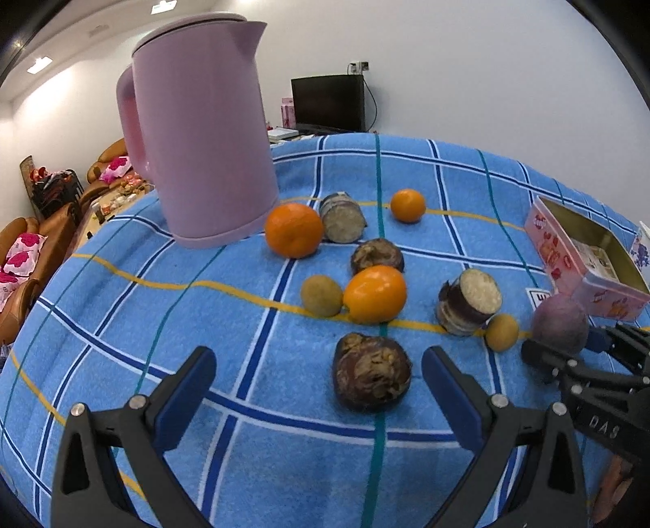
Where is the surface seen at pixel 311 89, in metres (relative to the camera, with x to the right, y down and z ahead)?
(-0.049, -1.488, 1.555)

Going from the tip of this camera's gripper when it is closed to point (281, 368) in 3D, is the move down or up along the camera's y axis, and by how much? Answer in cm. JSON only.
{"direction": "down", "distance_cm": 1.9}

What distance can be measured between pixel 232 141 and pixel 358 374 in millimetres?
207

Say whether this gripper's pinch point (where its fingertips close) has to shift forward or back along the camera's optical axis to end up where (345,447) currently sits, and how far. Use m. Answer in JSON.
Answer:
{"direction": "back", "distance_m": 0.029}

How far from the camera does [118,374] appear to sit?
128 mm

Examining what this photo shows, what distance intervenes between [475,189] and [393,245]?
0.190m

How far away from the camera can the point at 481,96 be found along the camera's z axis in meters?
0.834

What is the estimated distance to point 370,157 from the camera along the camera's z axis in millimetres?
288

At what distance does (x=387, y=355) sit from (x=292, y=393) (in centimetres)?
5.6

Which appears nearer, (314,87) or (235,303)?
(235,303)

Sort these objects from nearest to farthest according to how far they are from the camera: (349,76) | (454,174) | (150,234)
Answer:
1. (150,234)
2. (454,174)
3. (349,76)

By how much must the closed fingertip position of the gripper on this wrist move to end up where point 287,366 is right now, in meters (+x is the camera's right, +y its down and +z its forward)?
(-0.018, 0.018, 0.010)

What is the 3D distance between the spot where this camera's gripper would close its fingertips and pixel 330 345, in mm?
23

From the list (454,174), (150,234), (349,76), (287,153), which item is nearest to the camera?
(150,234)

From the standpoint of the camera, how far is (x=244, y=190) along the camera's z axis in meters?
0.223

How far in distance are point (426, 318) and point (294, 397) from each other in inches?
4.06

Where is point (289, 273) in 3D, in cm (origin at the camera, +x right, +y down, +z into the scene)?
(-2.3, -0.4, 20.0)

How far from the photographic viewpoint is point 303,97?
1.662 m

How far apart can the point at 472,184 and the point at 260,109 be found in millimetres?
273

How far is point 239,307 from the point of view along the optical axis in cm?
17.3

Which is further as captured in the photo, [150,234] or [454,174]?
[454,174]

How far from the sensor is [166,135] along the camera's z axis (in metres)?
0.159

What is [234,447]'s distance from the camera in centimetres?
10.3

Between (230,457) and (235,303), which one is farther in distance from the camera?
(235,303)

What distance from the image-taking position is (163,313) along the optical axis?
0.169 metres

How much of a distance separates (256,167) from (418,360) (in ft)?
0.716

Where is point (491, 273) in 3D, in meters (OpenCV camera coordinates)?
(0.157, -0.004, 0.186)
